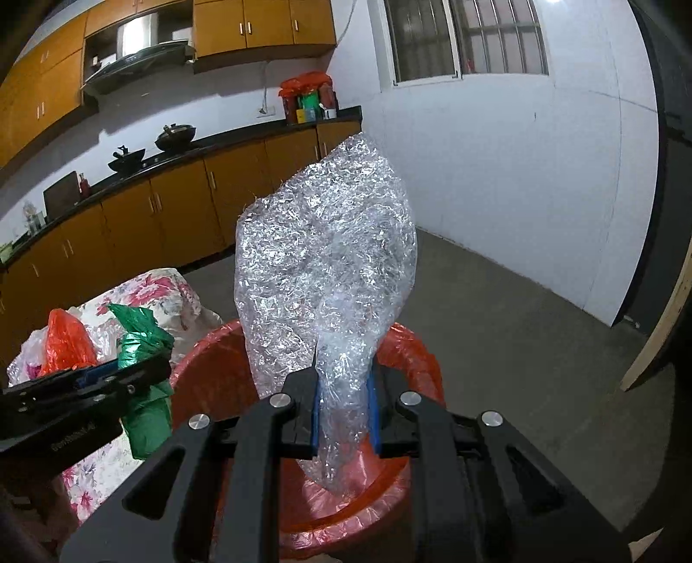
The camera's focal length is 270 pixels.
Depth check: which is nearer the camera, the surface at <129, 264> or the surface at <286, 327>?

the surface at <286, 327>

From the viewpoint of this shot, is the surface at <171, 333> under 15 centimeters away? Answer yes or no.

no

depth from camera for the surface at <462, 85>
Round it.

98 centimeters

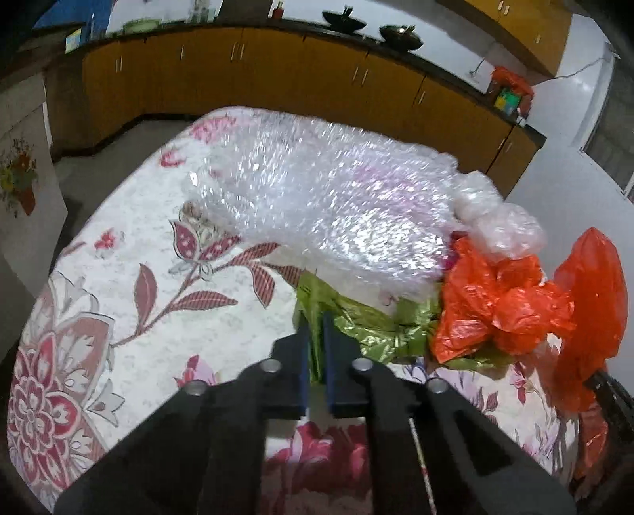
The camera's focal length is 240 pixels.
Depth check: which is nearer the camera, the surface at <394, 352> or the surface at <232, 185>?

the surface at <394, 352>

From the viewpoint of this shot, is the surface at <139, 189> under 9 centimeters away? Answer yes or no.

no

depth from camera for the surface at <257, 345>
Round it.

12 centimeters

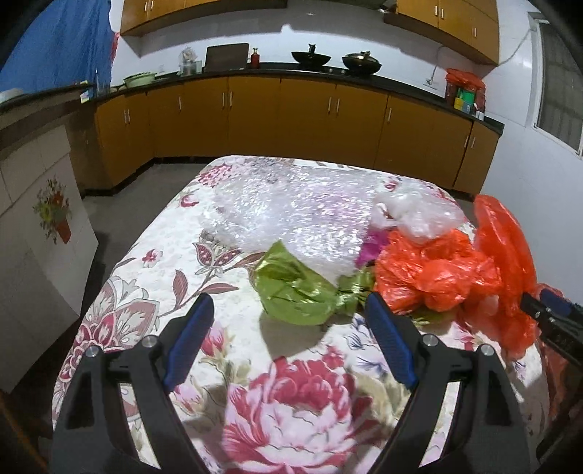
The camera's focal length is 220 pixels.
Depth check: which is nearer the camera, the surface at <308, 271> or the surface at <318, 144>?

the surface at <308, 271>

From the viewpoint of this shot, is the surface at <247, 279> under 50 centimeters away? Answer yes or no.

yes

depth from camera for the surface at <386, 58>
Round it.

140 centimeters

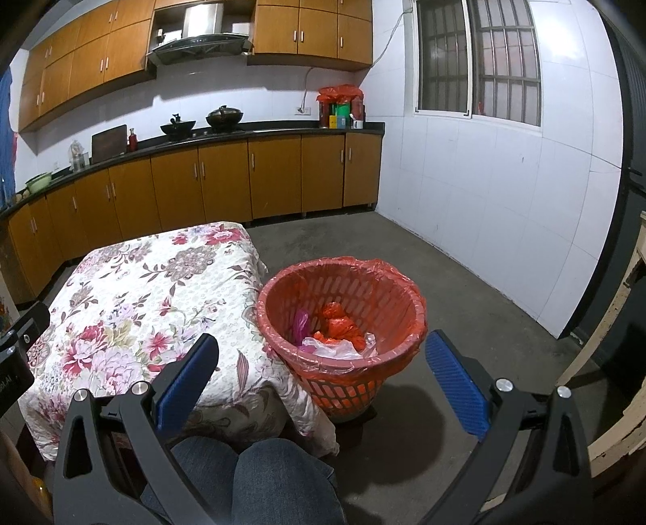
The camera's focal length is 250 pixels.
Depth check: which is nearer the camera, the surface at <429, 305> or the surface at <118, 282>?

the surface at <118, 282>

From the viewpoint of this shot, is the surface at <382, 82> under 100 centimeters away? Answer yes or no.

no

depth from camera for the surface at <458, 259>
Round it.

153 centimeters

